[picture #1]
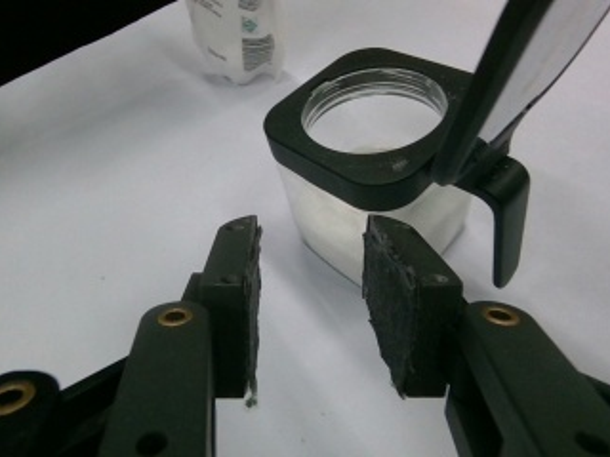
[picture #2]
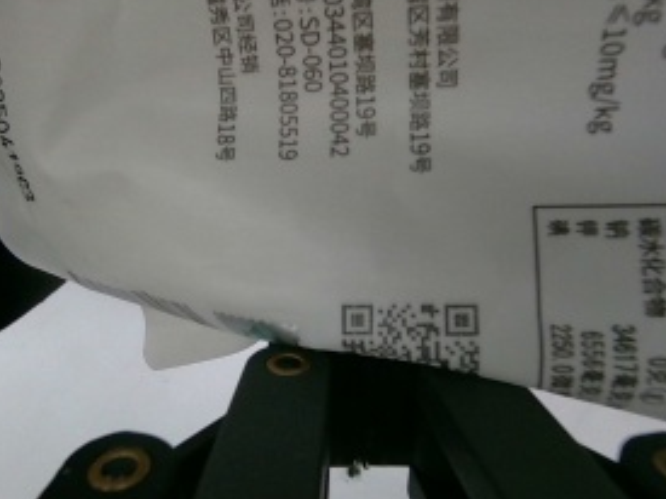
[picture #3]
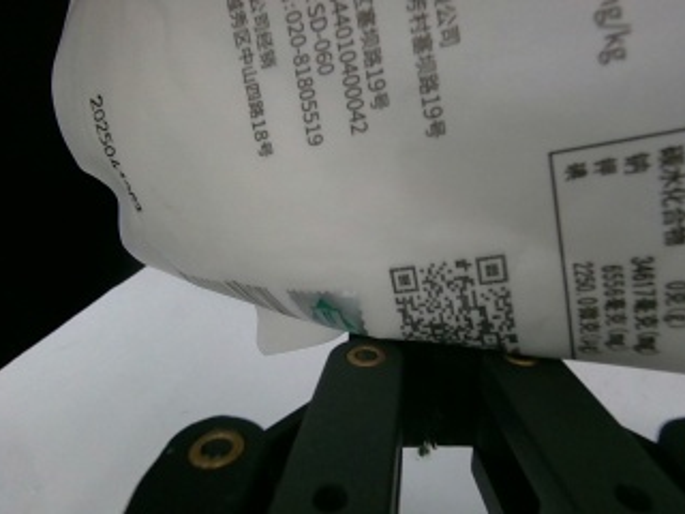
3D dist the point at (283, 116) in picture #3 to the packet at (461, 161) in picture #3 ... 0.029 meters
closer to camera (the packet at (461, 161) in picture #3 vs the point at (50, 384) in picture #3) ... The packet at (461, 161) in picture #3
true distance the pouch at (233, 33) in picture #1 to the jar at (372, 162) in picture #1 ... 0.213 meters
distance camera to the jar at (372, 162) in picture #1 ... 0.146 meters
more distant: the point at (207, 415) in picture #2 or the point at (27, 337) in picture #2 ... The point at (27, 337) in picture #2
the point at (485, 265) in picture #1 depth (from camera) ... 0.205 meters
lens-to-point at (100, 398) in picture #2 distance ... 0.269 meters
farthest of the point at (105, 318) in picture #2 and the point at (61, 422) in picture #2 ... The point at (105, 318) in picture #2
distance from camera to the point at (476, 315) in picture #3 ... 0.074 meters
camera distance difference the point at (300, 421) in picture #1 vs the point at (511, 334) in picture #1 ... 0.107 meters
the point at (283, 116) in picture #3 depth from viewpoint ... 0.074 meters
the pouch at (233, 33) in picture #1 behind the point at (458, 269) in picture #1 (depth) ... 0.096 meters
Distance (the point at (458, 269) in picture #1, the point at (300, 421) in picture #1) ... 0.103 meters
